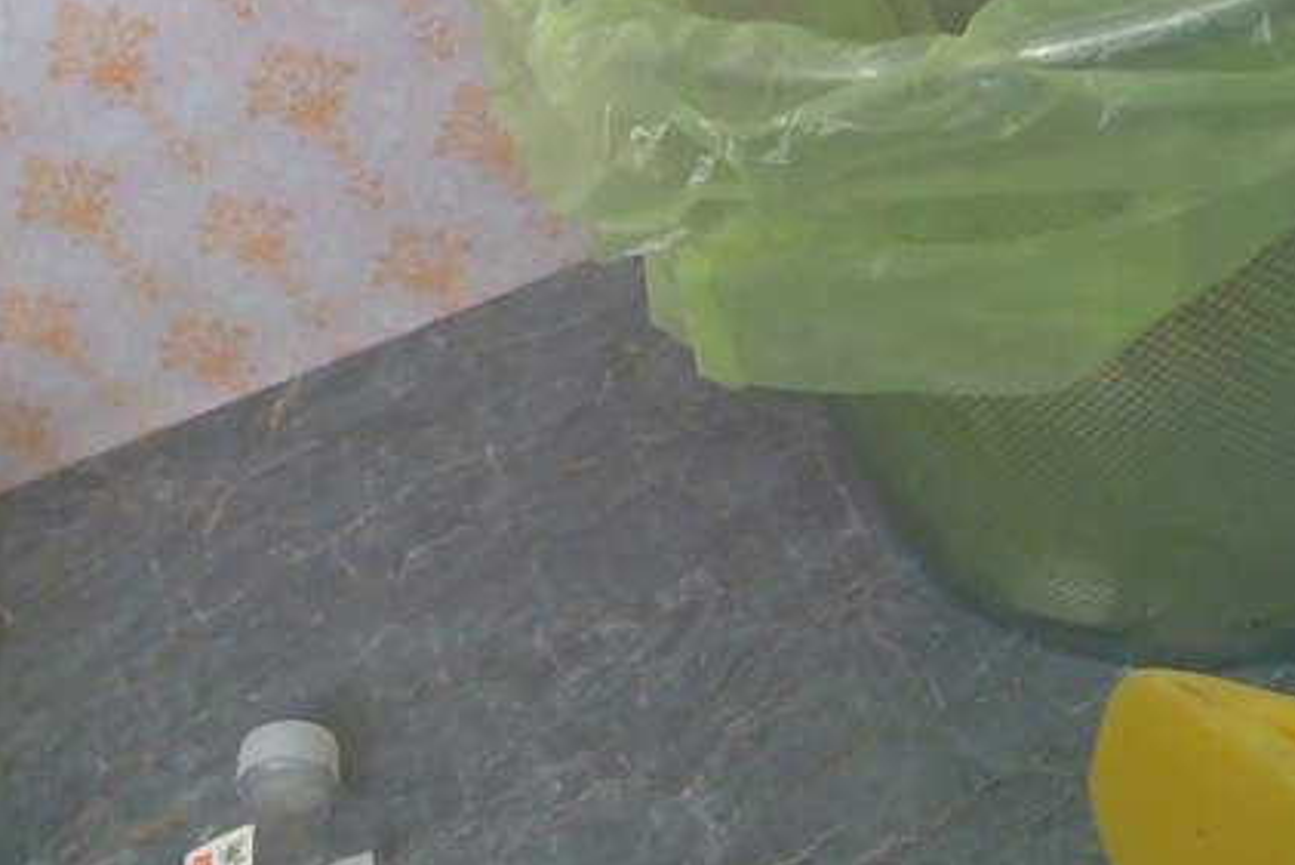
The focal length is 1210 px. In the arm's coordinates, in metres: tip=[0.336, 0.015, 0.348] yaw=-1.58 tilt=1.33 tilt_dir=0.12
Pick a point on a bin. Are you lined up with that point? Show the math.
Bin: pixel (948, 207)
Going straight down, the gripper lands: below the image
Error right in the image ≈ 0.053 m
Error up in the image ≈ 0.133 m
Image right, in the arm's axes = (cos(yaw), sin(yaw)) = (cos(-1.58), sin(-1.58)) = (-0.009, -1.000)
Image up, in the arm's axes = (-sin(yaw), cos(yaw)) = (1.000, -0.009)
Move = error right · image right + error up · image up = 0.053 · (-0.009, -1.000) + 0.133 · (1.000, -0.009) = (0.133, -0.054) m
Goal = tip + move = (0.336, 0.015) + (0.133, -0.054) = (0.469, -0.039) m
Length of the move = √(0.133² + (-0.054)²) = 0.144 m
Lined up (within 0.02 m)? 0.144 ≥ 0.02, so no
